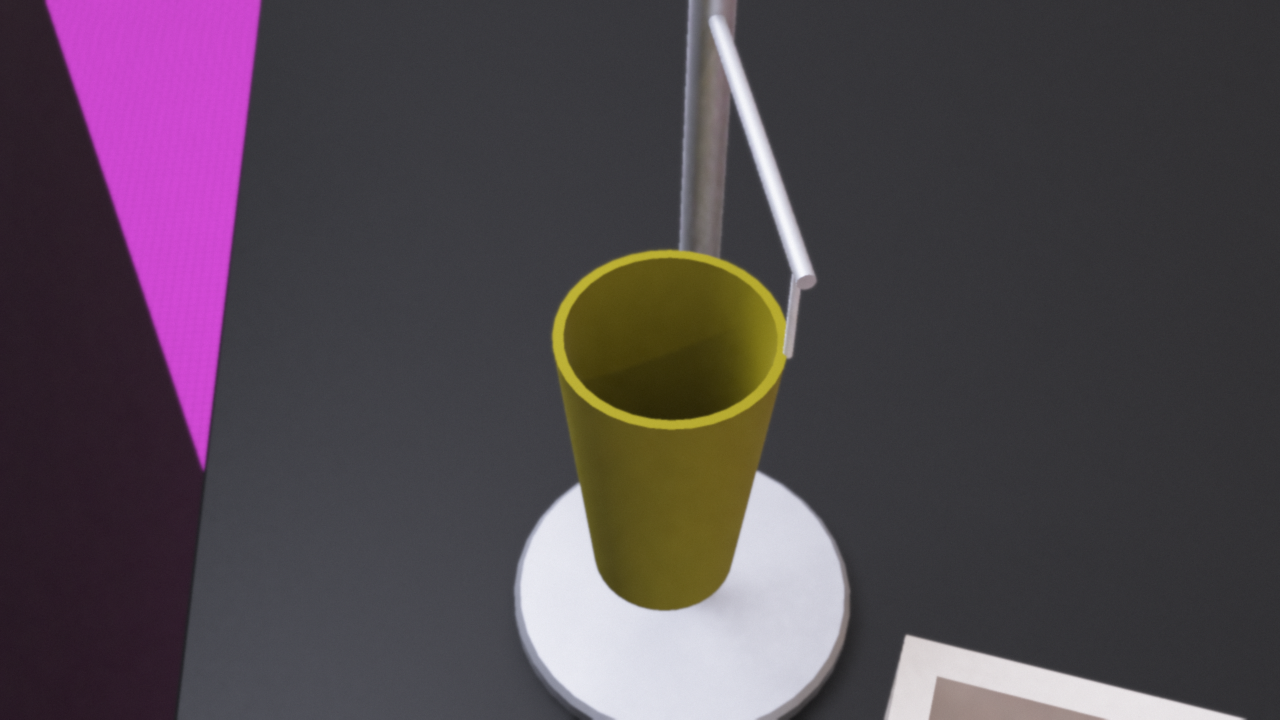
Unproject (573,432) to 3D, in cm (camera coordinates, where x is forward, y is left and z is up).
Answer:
(46.5, 1.9, -2.1)

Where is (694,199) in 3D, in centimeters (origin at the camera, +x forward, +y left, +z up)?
(54.5, -1.8, 5.4)

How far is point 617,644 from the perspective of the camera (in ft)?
2.37

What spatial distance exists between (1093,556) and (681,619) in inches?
7.92

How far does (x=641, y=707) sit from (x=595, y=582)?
2.61 inches

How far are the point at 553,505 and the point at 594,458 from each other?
316 millimetres

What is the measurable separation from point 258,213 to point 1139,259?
1.602 feet

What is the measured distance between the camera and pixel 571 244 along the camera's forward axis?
0.90 meters

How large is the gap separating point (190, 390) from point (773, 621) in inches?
55.83

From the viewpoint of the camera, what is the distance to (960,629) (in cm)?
74.5

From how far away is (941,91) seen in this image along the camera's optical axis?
0.98 meters

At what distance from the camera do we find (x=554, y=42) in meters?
1.01

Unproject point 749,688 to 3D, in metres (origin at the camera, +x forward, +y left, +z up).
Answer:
(0.709, -0.048, -0.143)

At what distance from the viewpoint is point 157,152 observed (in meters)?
2.28

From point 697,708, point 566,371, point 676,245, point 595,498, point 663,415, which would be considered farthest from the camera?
point 676,245

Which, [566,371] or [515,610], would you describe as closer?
[566,371]

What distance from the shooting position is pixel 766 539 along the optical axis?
0.76 m

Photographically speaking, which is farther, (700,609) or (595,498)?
(700,609)

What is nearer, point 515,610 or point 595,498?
point 595,498

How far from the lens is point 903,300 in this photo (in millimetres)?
874

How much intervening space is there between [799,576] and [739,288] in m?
0.30

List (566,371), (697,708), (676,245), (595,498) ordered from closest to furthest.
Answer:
(566,371) → (595,498) → (697,708) → (676,245)

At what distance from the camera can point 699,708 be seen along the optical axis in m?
0.70
